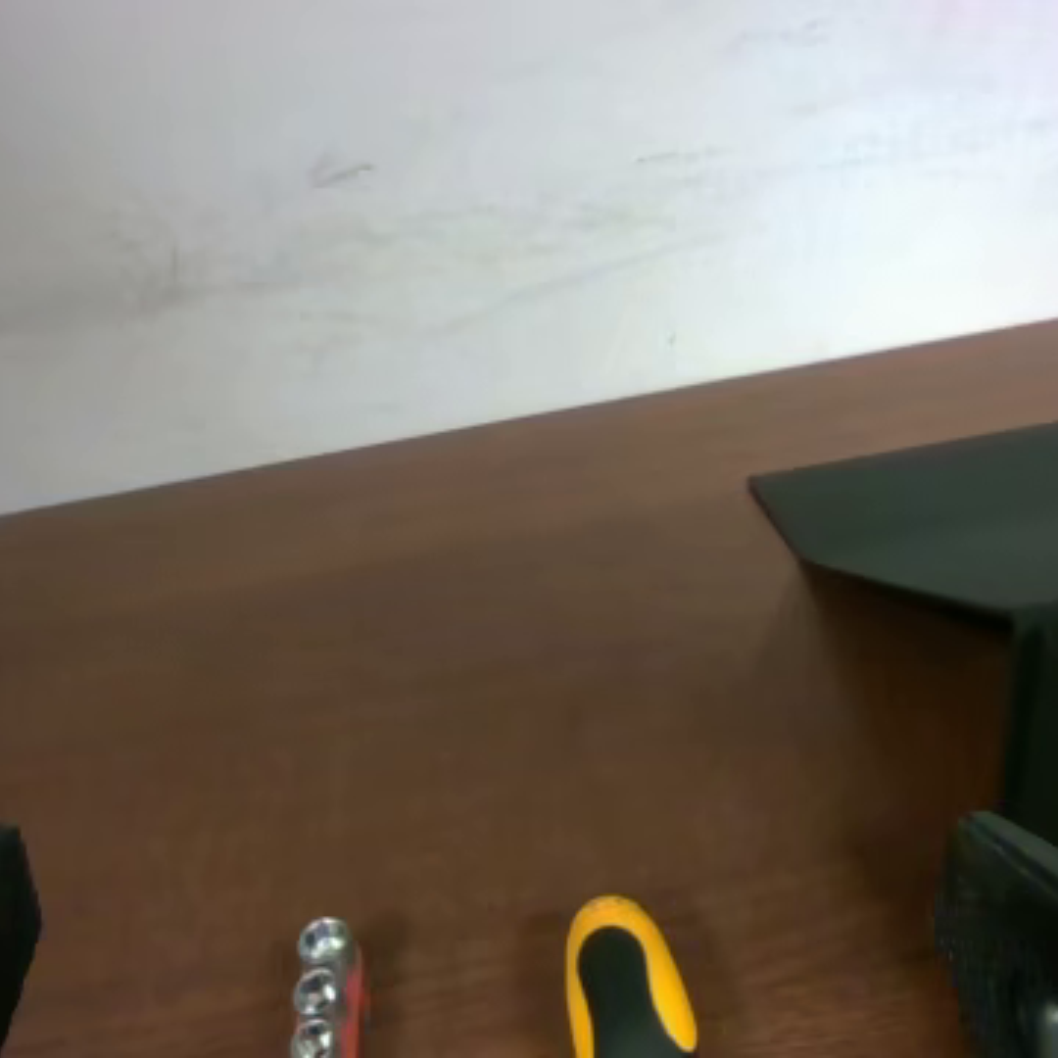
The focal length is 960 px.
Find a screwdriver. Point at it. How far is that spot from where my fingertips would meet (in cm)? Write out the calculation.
Where the fingertips would meet: pixel (482, 869), depth ≈ 9.5 cm
Screwdriver: pixel (627, 1000), depth ≈ 23.1 cm
Forward = object depth - fingertip depth = 23.1 - 9.5 = 13.6 cm
Right of the fingertips ≈ 3.4 cm
Down from the fingertips ≈ 8.1 cm
Straight-line distance = √(forward² + right² + down²) = √(13.6² + 3.4² + 8.1²) = 16.2 cm
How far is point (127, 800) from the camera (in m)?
0.37
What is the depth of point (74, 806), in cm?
37.0
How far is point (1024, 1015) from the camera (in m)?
0.08
